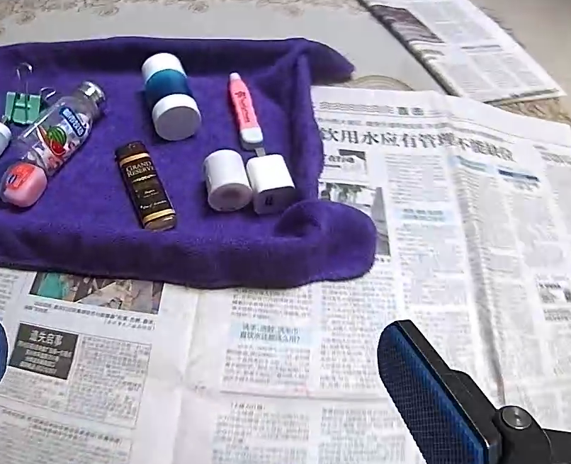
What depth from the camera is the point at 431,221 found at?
31.5 centimetres

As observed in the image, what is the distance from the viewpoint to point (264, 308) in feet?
0.871

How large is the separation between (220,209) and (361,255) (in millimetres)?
99

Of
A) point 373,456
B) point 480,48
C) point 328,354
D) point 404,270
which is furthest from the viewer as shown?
point 480,48

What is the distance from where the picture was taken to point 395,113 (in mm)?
375

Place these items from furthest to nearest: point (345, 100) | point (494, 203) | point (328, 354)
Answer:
point (345, 100) → point (494, 203) → point (328, 354)

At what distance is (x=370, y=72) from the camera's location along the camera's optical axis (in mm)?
412

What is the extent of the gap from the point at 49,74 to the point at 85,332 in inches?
10.44

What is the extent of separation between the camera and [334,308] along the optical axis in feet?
0.888

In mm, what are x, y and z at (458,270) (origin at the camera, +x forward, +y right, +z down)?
(294, 124, 29)

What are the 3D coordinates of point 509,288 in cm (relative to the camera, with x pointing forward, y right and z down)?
(28.9, 16.6, 4.3)

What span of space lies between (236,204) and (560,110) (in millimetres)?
403

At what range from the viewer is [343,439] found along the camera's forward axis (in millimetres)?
226

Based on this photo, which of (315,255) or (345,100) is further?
(345,100)

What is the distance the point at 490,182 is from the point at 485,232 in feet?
0.178

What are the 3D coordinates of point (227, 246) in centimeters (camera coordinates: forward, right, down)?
(24.4, -3.2, 0.8)

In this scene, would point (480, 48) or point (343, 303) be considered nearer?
point (343, 303)

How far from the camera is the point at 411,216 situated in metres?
0.316

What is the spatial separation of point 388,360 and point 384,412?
14.8 centimetres

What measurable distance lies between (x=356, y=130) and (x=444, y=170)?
0.267 ft

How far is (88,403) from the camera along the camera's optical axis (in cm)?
21.7

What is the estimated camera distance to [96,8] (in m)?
0.451
